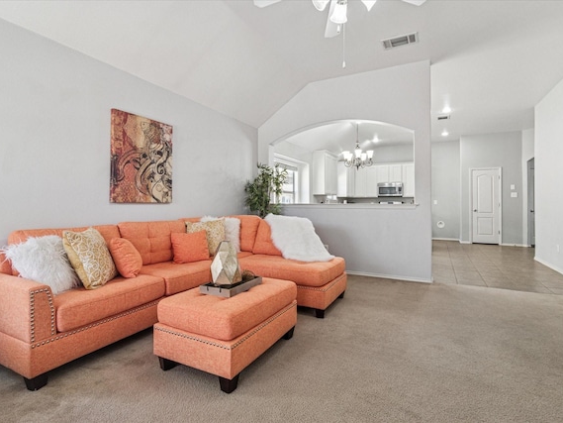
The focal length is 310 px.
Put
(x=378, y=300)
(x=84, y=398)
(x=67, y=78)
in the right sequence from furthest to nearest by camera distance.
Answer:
1. (x=378, y=300)
2. (x=67, y=78)
3. (x=84, y=398)

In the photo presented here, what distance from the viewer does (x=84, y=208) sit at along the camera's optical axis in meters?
2.95

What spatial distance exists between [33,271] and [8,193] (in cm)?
80

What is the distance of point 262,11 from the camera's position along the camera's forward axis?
3.32m

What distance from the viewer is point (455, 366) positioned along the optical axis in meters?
2.12

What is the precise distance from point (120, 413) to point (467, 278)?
15.2 ft

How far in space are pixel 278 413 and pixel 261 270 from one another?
1728 millimetres

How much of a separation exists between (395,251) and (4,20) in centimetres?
485

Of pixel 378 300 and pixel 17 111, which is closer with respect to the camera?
pixel 17 111

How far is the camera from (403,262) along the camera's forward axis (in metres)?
4.56

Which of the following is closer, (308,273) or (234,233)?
(308,273)

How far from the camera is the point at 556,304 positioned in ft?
11.3

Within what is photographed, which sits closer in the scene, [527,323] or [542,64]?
[527,323]

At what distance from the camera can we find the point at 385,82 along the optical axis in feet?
15.2

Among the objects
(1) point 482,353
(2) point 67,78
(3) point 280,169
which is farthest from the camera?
(3) point 280,169

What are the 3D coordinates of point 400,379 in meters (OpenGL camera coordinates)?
(0.72, -1.03, -1.94)

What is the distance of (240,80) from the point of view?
439 cm

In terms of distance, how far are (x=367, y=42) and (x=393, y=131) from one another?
4.16 metres

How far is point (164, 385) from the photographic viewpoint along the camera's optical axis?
6.06ft

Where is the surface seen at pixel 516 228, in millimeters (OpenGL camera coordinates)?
(6052, -436, -8255)

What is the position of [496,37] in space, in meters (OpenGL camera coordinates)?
(2.52, 2.05, -3.77)

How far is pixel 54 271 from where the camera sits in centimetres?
215

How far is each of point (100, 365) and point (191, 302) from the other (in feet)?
2.60
